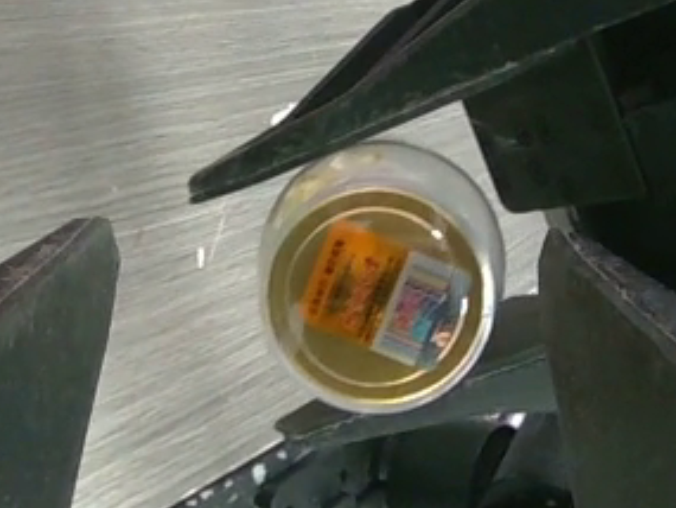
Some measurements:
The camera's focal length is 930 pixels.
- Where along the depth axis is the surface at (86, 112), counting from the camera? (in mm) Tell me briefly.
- The surface at (86, 112) sits 362 millimeters from the camera.
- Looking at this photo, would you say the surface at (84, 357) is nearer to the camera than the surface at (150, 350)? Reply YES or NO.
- YES
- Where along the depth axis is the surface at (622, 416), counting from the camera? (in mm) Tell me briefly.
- The surface at (622, 416) is at a depth of 112 millimeters.
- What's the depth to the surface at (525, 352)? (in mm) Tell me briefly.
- The distance between the lens and the surface at (525, 352) is 189 millimeters.
